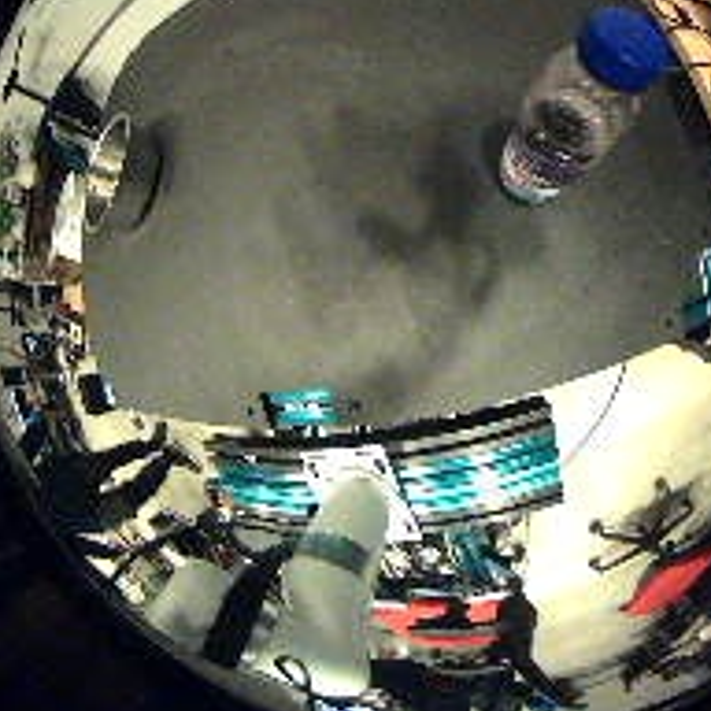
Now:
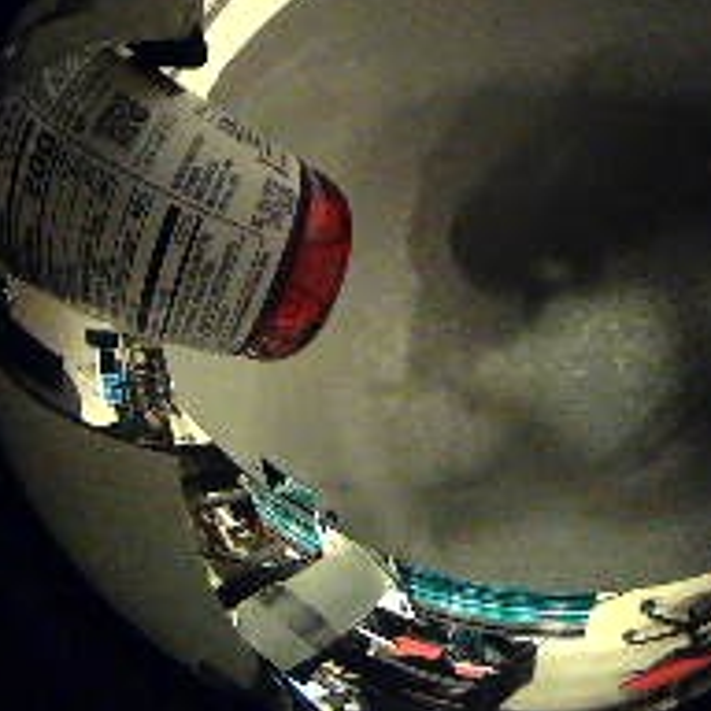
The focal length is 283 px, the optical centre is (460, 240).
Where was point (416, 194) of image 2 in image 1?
[410, 151]
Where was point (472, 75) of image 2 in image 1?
[436, 82]
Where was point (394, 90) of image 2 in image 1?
[381, 85]
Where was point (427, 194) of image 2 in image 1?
[418, 151]
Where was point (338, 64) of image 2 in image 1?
[322, 57]
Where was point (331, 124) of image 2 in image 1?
[328, 103]
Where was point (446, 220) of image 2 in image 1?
[432, 165]
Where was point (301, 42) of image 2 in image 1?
[270, 31]
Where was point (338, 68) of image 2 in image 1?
[323, 60]
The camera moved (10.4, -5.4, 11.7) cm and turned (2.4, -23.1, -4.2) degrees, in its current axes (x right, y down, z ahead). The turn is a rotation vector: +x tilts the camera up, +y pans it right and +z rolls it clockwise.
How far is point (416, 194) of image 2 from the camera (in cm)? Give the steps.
Match in image 1: (410, 151)
Lens distortion: small
With the camera's turn undone = (410, 151) rotated by (-2.4, 23.1, 4.2) degrees = (532, 164)
Shift in x = 532 - 416 = 116 px
Pixels from centre = 532 - 460 = 72 px
Depth = (focal length * move right - pixels from centre * move ahead) / shift = (283 * 10.4 - 72 * 11.7) / 116 = (2943.2 - 842.4) / 116 = 2100.8 / 116 = 18.1 cm
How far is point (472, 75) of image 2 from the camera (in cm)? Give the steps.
Match in image 1: (436, 82)
Lens distortion: too large to triangulate
Depth ≈ 19.2 cm
